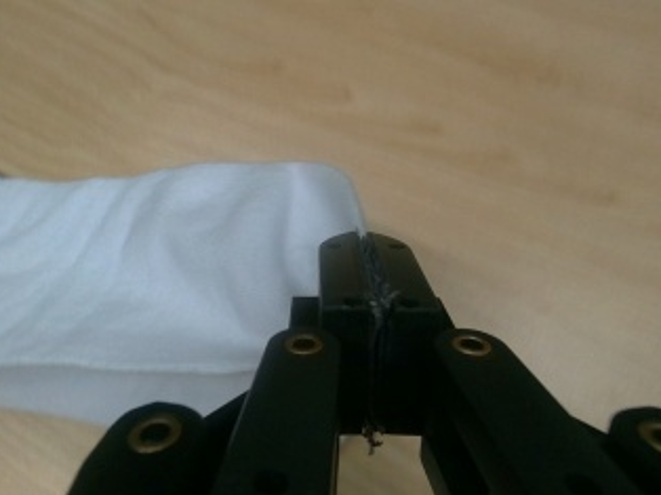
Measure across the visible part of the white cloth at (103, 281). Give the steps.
Real size ≈ 10.6 cm
Endpoints: (88, 419), (115, 179)
Apparent size = √((115 - 88)² + (419 - 179)²) = 242 px
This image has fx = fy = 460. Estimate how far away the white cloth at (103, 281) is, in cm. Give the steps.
Distance from the camera = focal length · real size / apparent size = 460 · 10.6 / 242 = 20.1 cm
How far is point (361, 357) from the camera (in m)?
0.081
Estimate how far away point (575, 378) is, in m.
0.178
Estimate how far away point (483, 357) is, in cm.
7.0
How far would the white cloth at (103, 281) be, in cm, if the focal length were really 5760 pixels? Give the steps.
Distance from the camera = focal length · real size / apparent size = 5760 · 10.6 / 242 = 252.3 cm
